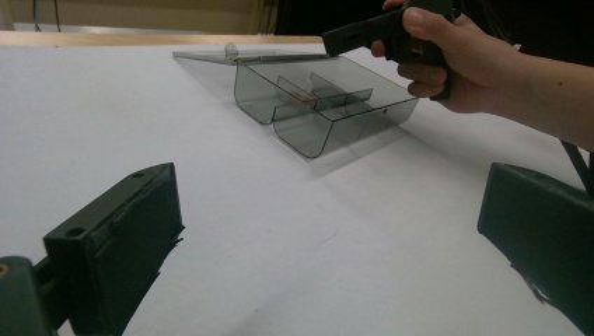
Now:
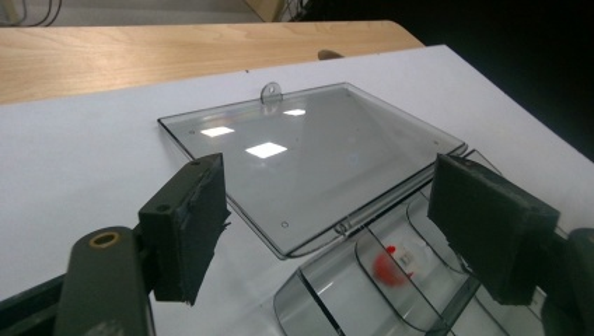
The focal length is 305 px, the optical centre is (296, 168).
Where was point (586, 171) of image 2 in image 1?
hidden
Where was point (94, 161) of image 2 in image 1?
[145, 63]
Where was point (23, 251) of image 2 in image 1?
[125, 79]
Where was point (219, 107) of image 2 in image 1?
[202, 53]
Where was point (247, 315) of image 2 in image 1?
[223, 104]
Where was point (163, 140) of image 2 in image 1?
[176, 60]
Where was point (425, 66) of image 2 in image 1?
hidden
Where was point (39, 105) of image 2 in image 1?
[116, 47]
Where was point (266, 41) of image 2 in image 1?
[229, 42]
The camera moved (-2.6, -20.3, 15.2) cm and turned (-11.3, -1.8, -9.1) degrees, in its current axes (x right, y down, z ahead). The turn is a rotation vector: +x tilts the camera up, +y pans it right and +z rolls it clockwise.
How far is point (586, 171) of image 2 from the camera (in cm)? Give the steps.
Same point in image 1: hidden, so can't triangulate
Depth by eye ≈ 38.3 cm
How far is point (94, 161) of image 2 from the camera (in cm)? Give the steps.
Same point in image 1: (145, 63)
Lens distortion: small
Without the rotation = (145, 63) rotated by (11.3, 1.8, 9.1) degrees = (167, -33)
Parallax in y = -33 - 161 = -194 px
Pixels from centre = -33 - 168 = -201 px
Depth = (focal length · move down - pixels from centre · move ahead) / parallax = (305 · (-20.3) - (-201) · 15.2) / (-194) = (-6191.5 - (-3055.2)) / (-194) = -3136.3 / (-194) = 16.2 cm
